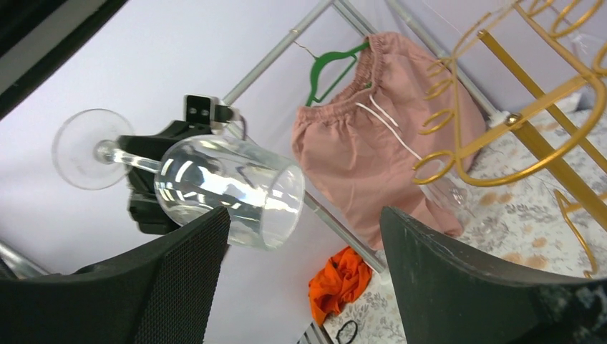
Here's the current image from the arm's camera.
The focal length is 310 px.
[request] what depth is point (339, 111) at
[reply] 66.1 centimetres.
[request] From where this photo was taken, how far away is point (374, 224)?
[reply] 65.5 centimetres.
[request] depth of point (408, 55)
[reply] 73.3 centimetres.
